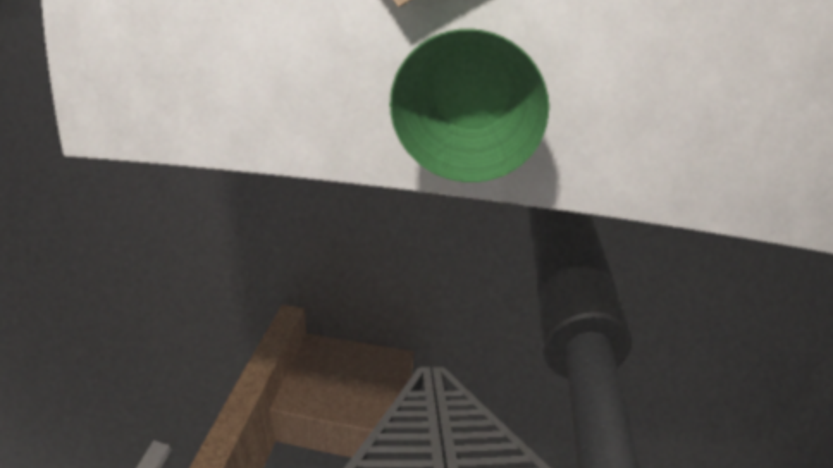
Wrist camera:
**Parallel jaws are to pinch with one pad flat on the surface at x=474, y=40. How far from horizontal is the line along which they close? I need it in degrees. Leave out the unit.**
25

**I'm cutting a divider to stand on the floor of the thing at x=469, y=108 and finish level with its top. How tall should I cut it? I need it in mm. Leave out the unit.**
50

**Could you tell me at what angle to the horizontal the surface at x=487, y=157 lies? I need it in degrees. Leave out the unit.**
65

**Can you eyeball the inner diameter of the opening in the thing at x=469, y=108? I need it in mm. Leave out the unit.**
108

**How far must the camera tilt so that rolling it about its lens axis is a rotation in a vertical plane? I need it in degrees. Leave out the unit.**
60

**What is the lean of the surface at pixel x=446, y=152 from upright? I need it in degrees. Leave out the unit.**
25

